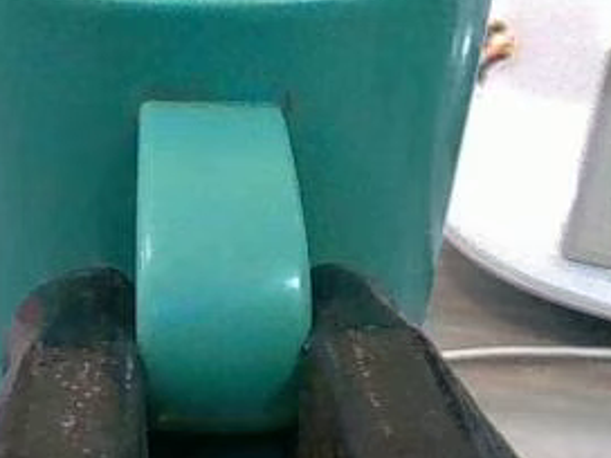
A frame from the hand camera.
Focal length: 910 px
Relative to the camera, the spot at 484,259 is deeper than the spot at 351,317 by 25.1 centimetres.
From the viewpoint of this photo, the spot at 144,349 is 7.5 centimetres away.
Between the spot at 19,57 and the spot at 513,266, the greater distance from the camera belongs to the spot at 513,266.
The range from the camera to the spot at 153,93 is 9.2 centimetres.
